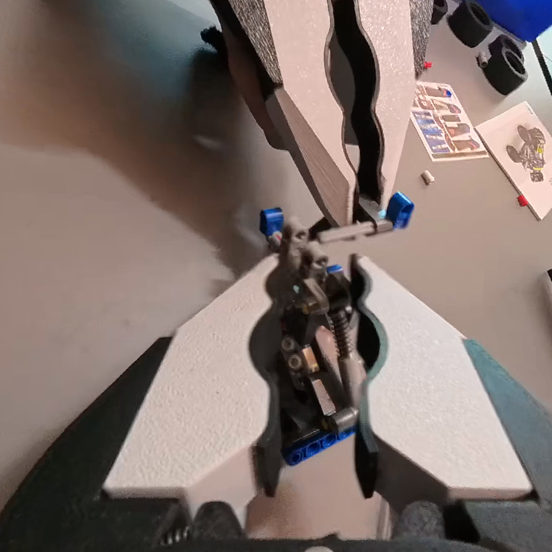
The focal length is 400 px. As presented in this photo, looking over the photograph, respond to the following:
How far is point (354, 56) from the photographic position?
165mm

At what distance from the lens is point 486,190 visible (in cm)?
32.7

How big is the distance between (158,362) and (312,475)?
0.113 metres

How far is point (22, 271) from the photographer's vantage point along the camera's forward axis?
0.157 metres

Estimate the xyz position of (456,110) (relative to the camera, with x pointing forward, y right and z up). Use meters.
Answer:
(0.355, 0.167, 0.150)

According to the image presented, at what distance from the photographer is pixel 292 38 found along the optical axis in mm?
145

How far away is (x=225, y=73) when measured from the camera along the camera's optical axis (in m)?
0.244

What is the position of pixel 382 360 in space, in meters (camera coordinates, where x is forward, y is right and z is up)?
(0.084, 0.024, -0.019)

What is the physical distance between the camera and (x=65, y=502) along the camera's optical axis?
6.3 cm

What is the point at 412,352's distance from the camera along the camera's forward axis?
8.6 cm

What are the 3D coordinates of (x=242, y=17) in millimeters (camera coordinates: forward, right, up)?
(139, -10, 85)

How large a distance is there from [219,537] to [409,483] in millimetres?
31

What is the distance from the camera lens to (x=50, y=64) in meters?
0.197

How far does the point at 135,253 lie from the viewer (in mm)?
178
